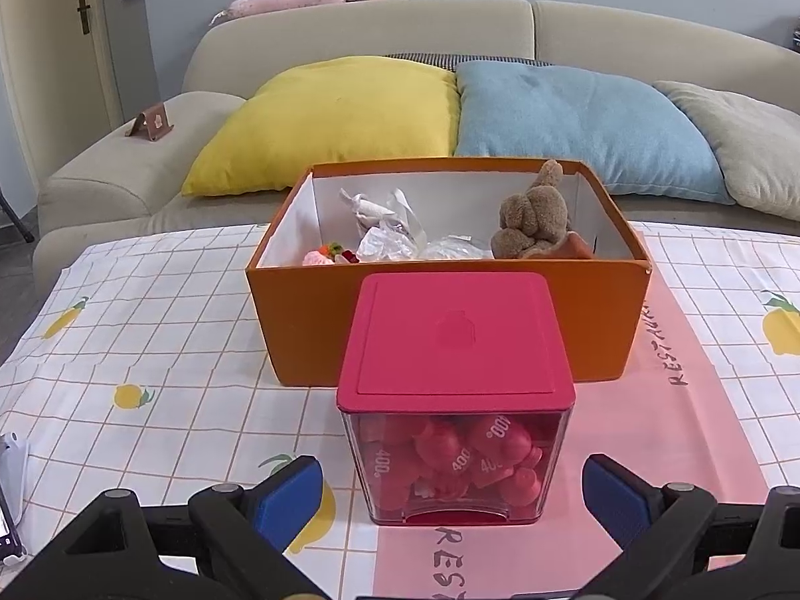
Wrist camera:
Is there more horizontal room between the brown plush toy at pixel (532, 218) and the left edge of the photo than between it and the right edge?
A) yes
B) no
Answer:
A
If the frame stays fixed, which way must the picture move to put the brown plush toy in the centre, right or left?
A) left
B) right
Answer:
A
